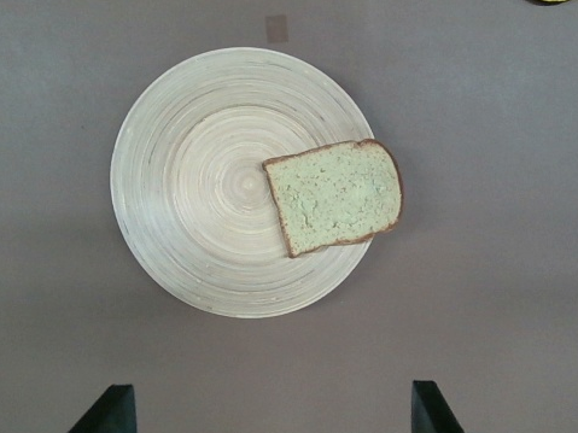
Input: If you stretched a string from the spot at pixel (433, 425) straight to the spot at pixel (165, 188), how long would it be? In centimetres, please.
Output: Roughly 47.0 centimetres in a straight line.
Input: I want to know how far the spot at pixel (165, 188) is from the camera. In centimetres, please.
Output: It's 54.5 centimetres away.
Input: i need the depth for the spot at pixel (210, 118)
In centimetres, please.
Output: It's roughly 53.3 centimetres from the lens.
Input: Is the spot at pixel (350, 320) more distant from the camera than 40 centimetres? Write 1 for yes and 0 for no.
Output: 1
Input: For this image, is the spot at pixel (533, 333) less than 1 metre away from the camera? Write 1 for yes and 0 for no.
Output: 1
